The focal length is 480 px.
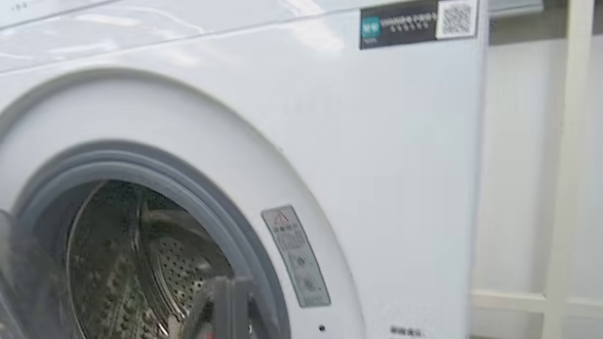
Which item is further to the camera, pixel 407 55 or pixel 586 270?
pixel 586 270

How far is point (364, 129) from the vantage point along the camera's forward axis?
31.4cm

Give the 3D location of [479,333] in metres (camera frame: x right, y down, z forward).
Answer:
(0.390, 0.365, 1.104)

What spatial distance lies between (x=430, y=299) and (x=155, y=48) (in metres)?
0.26

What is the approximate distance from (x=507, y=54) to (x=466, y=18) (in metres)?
0.80

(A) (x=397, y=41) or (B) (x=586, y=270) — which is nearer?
(A) (x=397, y=41)

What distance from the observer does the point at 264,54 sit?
330 millimetres

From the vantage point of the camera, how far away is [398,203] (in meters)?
0.31

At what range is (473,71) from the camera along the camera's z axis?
0.29 m

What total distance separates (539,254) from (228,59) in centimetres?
90.3

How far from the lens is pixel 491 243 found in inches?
41.52

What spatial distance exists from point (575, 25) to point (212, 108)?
32.03 inches

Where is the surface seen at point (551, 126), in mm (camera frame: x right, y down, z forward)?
(472, -81, 1009)

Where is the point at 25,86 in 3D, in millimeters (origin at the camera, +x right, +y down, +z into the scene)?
(-240, -76, 388)

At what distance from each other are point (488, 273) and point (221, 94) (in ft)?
2.90

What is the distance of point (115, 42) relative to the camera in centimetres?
36.9

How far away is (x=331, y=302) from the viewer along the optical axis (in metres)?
0.33

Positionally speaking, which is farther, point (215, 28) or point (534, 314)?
point (534, 314)

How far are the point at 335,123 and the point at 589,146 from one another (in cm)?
84.8

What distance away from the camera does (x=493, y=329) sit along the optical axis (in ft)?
3.60

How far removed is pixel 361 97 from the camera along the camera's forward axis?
0.31 meters
